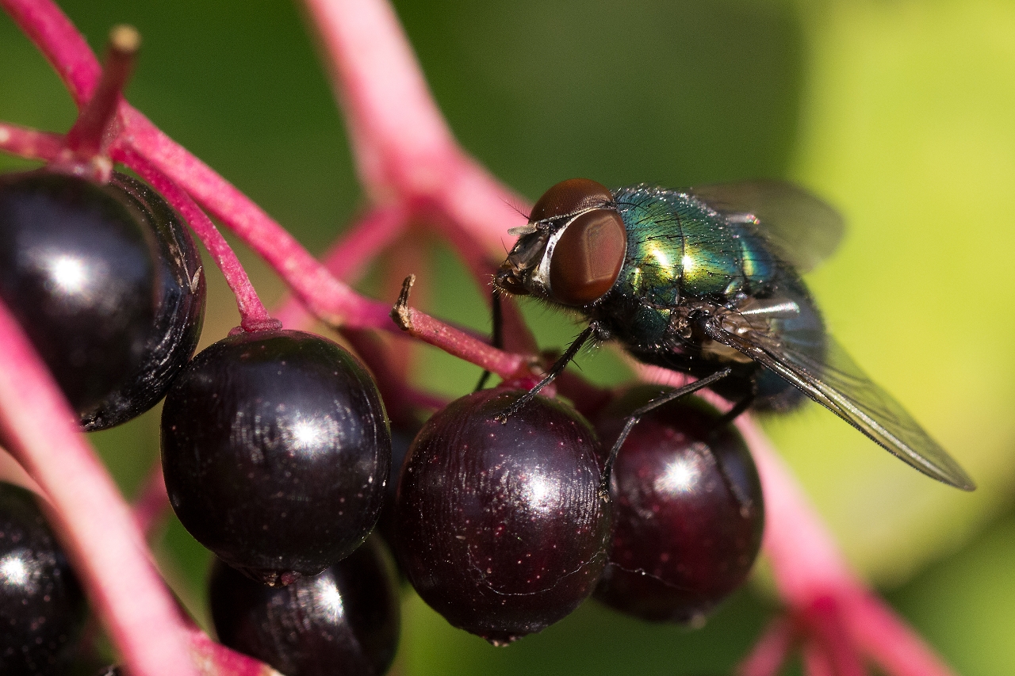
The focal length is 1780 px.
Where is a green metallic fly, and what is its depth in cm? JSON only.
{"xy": [710, 296], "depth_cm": 4.4}
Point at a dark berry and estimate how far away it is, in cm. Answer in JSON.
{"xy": [503, 514], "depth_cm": 3.5}
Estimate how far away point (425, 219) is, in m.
0.05
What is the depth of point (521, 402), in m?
0.04
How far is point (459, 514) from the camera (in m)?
0.04
